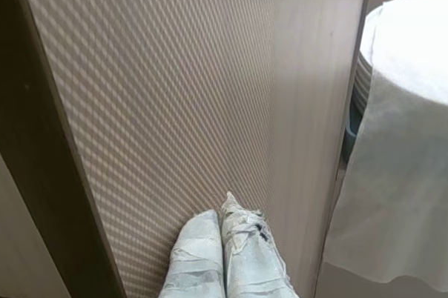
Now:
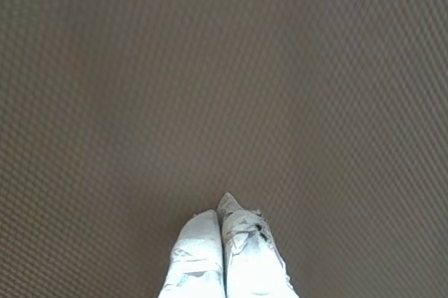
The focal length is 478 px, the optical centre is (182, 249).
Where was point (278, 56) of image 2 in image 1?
out of view
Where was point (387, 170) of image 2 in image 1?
out of view
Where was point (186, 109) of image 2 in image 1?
out of view
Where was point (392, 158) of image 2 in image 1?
out of view
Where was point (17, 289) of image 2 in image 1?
out of view
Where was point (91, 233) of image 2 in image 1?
out of view
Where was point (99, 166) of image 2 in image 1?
out of view
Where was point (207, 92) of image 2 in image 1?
out of view
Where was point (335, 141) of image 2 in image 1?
out of view
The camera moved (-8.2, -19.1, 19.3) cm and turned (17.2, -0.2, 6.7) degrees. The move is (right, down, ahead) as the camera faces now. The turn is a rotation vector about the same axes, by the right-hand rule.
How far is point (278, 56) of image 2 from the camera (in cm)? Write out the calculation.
Same point in image 1: out of view, so can't triangulate
Depth ~ 16.5 cm
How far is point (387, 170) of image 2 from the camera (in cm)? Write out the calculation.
Same point in image 1: out of view, so can't triangulate
Depth ~ 19.4 cm
